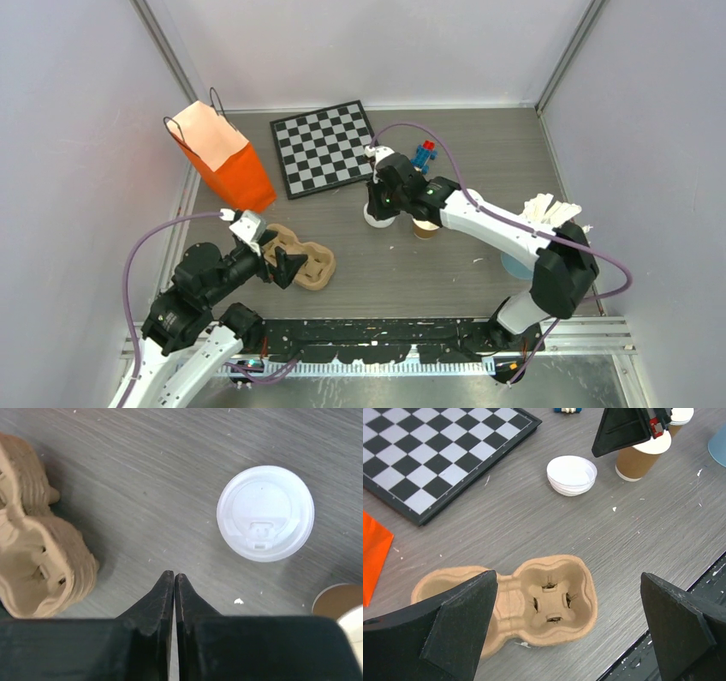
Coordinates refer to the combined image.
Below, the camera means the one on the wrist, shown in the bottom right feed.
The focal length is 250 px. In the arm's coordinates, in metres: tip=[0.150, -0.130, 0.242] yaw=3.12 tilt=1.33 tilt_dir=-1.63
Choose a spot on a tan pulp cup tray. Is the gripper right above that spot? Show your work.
Tan pulp cup tray: pixel (581, 615)
Spot straight below the gripper: (550, 623)
Gap right in the picture ≈ 0.039 m
Gap up in the picture ≈ 0.009 m
Picture right, in the arm's axes = (cos(yaw), sin(yaw)) = (cos(3.12), sin(3.12)) = (-1.000, 0.022)
Picture up, in the arm's axes = (-sin(yaw), cos(yaw)) = (-0.022, -1.000)
Move = gap right × picture right + gap up × picture up = 0.039 × (-1.000, 0.022) + 0.009 × (-0.022, -1.000) = (-0.039, -0.008) m
Target = tip + move = (0.150, -0.130) + (-0.039, -0.008) = (0.111, -0.138) m
Distance to move = √((-0.039)² + (-0.008)²) = 0.040 m
Lined up (within 0.02 m)? 0.040 ≥ 0.02, so no
